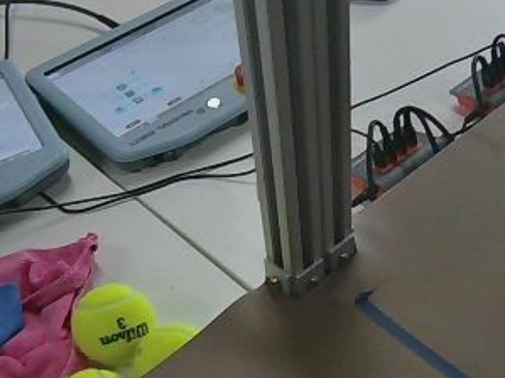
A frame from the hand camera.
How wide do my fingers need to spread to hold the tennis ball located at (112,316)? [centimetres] About 5.8 cm across.
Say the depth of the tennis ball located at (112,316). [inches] The camera is 23.7 in from the tennis ball located at (112,316).
